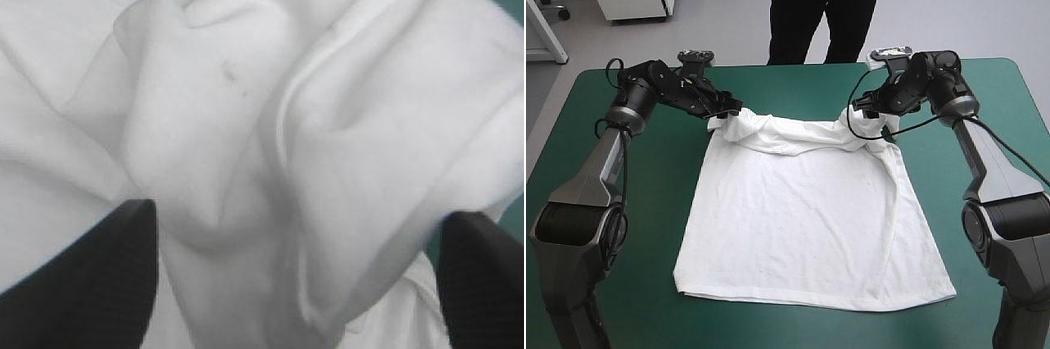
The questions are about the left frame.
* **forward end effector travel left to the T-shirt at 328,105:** 0.4 in
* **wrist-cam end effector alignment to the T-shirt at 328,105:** right: 0.2 in, up: 1.1 in
